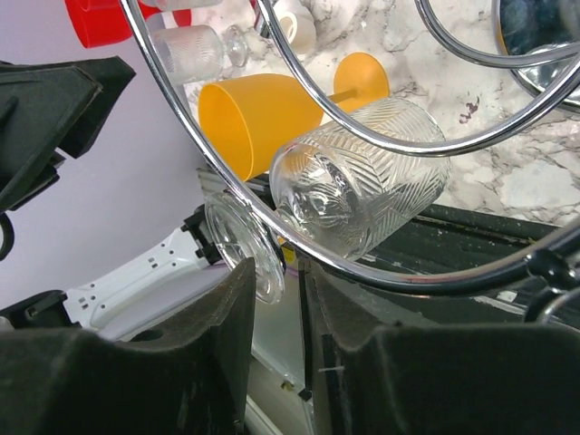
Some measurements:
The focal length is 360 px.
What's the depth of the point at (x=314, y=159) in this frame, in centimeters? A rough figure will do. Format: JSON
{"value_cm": 16}
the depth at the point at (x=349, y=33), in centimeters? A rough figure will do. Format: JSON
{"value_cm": 35}
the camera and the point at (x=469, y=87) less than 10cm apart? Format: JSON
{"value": false}
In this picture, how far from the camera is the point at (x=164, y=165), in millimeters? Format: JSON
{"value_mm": 786}
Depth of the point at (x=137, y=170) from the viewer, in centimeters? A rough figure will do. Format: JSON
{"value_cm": 75}
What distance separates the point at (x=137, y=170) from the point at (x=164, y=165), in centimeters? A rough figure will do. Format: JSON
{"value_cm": 6}
